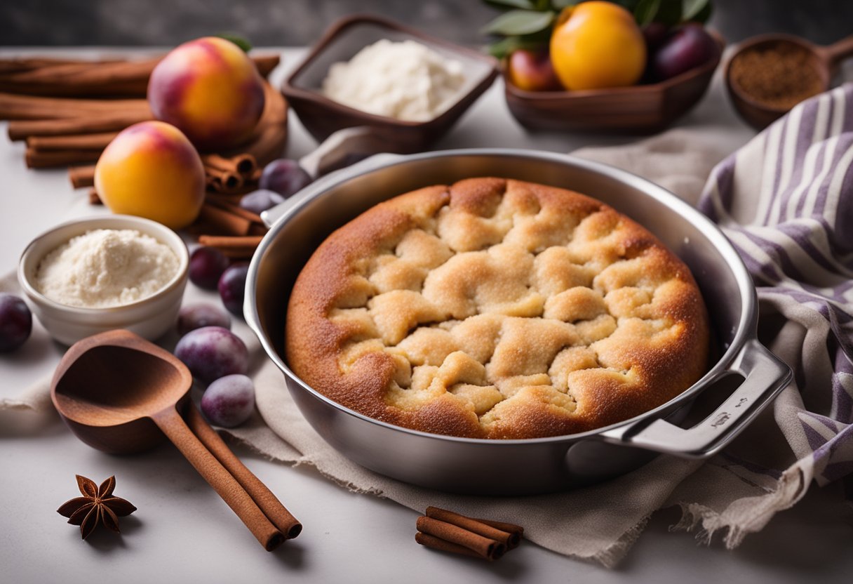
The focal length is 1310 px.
From the viewpoint of this photo, the golden baked cake is 64.0 cm away.
Relative to the camera, the wooden spoon @ (146, 410) sits at a depth of 62.9 cm.
The point at (313, 198) lies at roughly 69.3 cm from the camera.
Of the round metal baking pan and the white ceramic bowl @ (110, 318), the shallower in depth is the round metal baking pan.
Looking through the camera, the brown square bowl @ (613, 104) is about 84.5 cm away.
From where the picture was taken, the point at (685, 335) is about 62.6 cm away.
Relative to the camera, the point at (151, 273) sits at a depth of 69.8 cm.
